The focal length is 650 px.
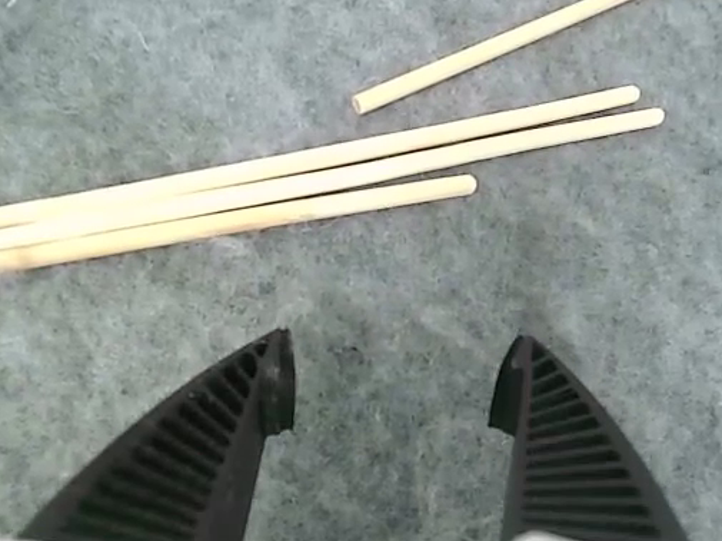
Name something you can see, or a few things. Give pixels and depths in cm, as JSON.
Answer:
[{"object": "loose chopsticks", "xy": [230, 191], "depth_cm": 15.9}]

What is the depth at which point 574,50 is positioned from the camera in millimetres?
192

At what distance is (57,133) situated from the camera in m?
0.153

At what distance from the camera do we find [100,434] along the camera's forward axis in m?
0.146

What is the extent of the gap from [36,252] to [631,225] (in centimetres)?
15.5

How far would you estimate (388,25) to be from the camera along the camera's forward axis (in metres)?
0.178

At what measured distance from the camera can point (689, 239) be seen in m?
0.189

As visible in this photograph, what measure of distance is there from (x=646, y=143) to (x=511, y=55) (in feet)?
0.155

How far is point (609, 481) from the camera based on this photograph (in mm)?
101

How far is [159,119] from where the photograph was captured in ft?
0.520

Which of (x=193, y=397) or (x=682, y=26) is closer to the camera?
(x=193, y=397)

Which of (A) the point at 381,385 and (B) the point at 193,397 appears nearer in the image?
(B) the point at 193,397

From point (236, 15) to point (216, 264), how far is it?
67mm

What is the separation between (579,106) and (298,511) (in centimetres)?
13.3

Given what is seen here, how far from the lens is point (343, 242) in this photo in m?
0.164

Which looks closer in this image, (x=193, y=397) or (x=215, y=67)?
(x=193, y=397)

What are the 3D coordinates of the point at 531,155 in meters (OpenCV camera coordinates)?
(0.047, -0.032, 0.182)

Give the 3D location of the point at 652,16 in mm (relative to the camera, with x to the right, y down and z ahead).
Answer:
(89, -77, 200)
